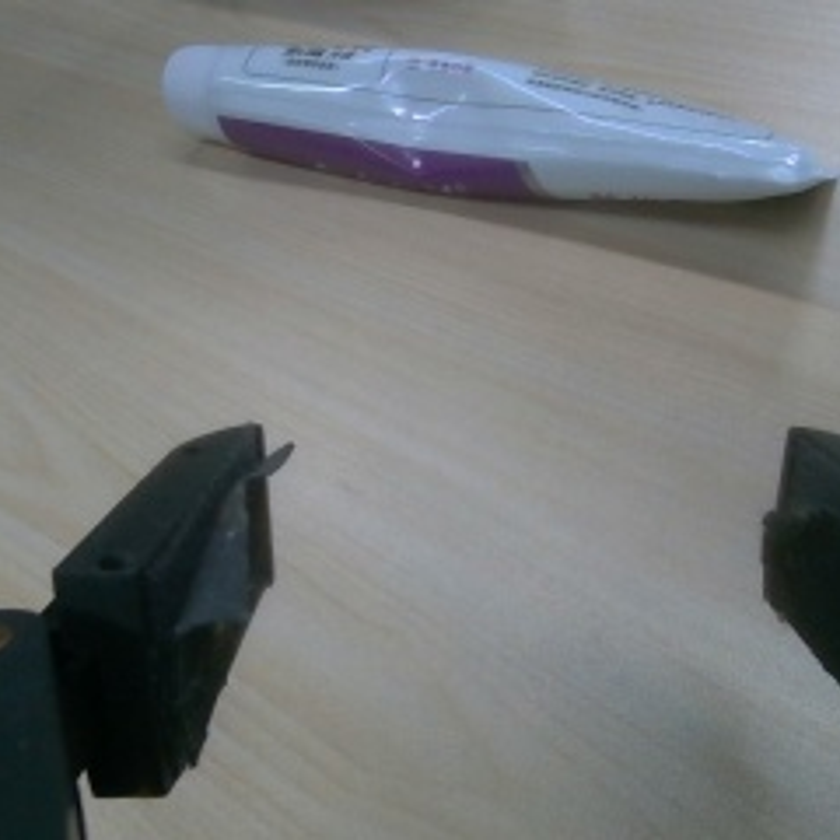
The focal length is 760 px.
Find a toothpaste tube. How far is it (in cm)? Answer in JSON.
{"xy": [453, 124], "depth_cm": 20.3}
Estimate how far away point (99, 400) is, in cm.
19.5
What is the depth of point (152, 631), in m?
0.065
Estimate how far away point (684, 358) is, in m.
0.174
